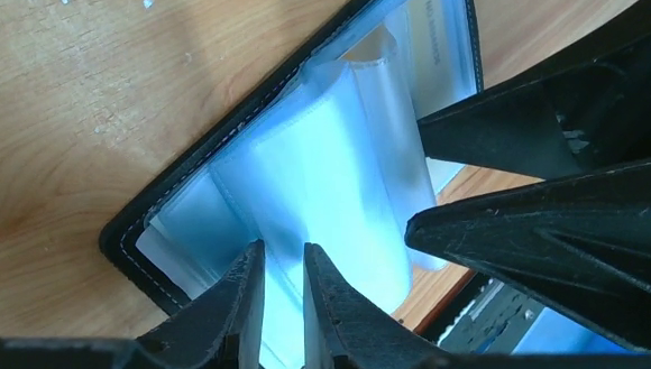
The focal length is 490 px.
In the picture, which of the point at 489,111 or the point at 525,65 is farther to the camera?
the point at 525,65

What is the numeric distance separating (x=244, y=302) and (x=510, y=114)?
0.386ft

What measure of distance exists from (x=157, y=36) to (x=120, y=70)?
0.039 ft

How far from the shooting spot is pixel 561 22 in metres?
0.28

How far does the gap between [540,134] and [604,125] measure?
2.0 centimetres

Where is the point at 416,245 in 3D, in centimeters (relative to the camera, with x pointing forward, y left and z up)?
(15.1, -2.8, -1.9)

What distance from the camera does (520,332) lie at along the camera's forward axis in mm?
410

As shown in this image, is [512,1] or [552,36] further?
[552,36]

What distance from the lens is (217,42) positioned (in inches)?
4.85

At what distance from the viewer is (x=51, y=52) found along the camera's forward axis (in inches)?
3.76

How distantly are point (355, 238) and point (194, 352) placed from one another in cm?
9.8

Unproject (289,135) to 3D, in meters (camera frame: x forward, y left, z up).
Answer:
(0.134, 0.010, 0.014)

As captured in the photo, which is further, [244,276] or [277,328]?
[277,328]

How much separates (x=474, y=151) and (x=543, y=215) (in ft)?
0.18

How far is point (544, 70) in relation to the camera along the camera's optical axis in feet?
0.53

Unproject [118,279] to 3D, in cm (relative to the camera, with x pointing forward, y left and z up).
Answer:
(12.3, 5.5, -2.5)

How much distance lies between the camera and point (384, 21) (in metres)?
0.15

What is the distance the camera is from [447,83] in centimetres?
19.1

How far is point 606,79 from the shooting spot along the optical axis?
0.16 metres

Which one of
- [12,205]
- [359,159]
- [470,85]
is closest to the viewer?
[12,205]

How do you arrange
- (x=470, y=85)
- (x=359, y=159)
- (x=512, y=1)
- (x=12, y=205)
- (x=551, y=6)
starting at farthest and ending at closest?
(x=551, y=6) → (x=512, y=1) → (x=470, y=85) → (x=359, y=159) → (x=12, y=205)

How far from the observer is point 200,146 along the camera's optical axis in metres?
0.13

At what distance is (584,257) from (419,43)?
0.09 meters
